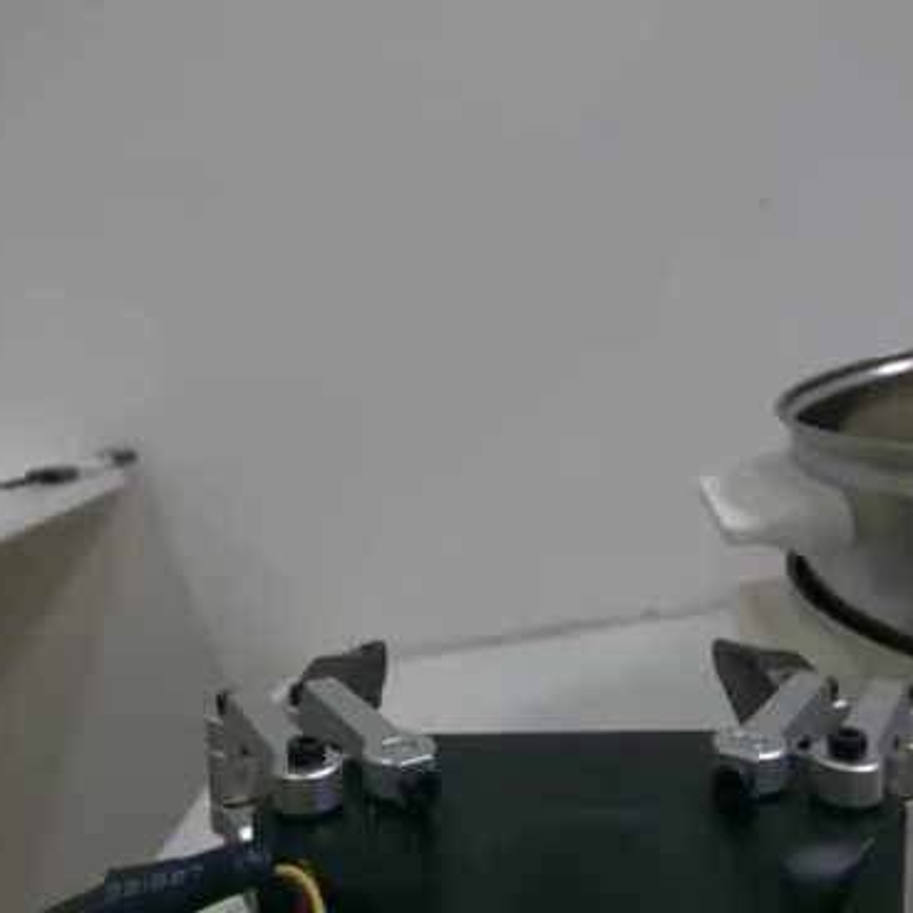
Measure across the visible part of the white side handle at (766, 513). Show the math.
Real size ≈ 4.3 cm
Edges: (721, 529), (834, 491)
Size in pixels = √((834 - 721)² + (529 - 491)²) = 119 px
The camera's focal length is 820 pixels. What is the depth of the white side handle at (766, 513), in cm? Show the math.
Depth = focal length · real size / size in pixels = 820 · 4.3 / 119 = 29.6 cm
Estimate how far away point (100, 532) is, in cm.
71.0
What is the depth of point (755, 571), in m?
0.68
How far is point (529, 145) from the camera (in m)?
0.62
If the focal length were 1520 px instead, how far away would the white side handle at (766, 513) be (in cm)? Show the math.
Depth = focal length · real size / size in pixels = 1520 · 4.3 / 119 = 54.9 cm
